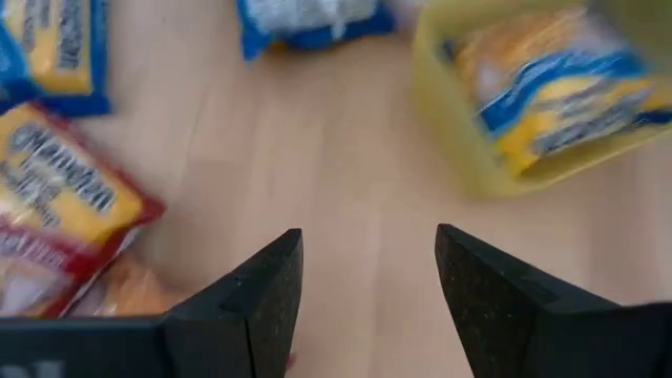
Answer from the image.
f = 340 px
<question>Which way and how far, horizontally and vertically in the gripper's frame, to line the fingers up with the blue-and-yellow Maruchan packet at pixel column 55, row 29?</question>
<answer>left by 21 cm / up by 8 cm</answer>
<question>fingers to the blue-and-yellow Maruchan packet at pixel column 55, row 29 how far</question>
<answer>27 cm</answer>
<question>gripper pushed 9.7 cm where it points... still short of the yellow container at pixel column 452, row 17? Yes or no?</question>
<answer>yes</answer>
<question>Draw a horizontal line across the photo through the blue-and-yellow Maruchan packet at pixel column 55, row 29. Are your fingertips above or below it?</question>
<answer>below</answer>
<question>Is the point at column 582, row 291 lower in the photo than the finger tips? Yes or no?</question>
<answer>yes</answer>
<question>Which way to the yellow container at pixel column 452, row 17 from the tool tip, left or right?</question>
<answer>right</answer>
